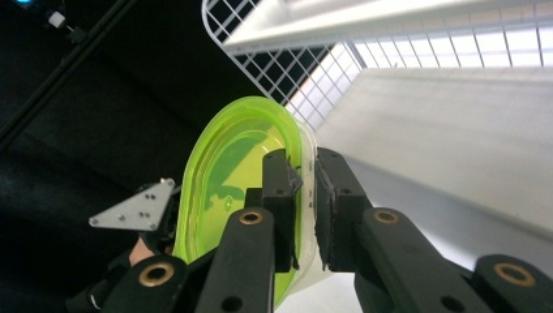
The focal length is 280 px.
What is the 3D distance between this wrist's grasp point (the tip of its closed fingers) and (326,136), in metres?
0.315

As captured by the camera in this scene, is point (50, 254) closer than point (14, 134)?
No

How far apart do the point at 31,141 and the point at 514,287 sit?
1254mm

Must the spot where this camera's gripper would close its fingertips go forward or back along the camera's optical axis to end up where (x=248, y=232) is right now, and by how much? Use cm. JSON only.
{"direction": "back", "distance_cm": 4.6}

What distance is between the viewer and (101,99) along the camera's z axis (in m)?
1.046

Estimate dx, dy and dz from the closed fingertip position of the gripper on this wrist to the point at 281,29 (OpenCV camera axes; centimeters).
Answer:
(-0.5, -10.7, 11.2)

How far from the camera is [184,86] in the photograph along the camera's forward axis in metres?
1.193

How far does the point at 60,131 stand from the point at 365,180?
42.88 inches

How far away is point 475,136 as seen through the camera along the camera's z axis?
0.886 ft

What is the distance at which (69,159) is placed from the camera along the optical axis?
1.024m

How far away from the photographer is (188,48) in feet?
3.742

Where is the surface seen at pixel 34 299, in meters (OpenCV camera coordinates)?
(-0.913, 0.542, 1.068)

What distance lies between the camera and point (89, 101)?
3.363ft

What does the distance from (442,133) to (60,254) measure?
1.335 m

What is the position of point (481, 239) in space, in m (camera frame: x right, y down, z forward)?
(0.170, 0.069, 0.233)

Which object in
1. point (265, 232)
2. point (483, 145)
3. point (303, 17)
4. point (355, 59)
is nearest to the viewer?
point (265, 232)

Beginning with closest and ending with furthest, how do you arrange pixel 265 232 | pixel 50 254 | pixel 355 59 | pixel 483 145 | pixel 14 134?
pixel 265 232
pixel 483 145
pixel 355 59
pixel 14 134
pixel 50 254

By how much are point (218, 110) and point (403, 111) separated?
103.6 cm

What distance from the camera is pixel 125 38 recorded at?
102.7 cm

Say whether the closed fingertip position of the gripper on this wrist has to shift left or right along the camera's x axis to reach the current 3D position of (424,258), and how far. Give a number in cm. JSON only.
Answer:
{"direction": "right", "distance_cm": 2.1}

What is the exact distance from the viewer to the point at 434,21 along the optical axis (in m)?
0.121

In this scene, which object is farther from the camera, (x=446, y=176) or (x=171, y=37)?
(x=171, y=37)

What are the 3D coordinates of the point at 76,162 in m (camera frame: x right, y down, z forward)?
(-0.737, 0.023, 1.038)

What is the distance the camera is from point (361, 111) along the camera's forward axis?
400 millimetres

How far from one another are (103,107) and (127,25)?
312 mm

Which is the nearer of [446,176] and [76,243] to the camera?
[446,176]

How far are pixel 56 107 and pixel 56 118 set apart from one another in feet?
0.119
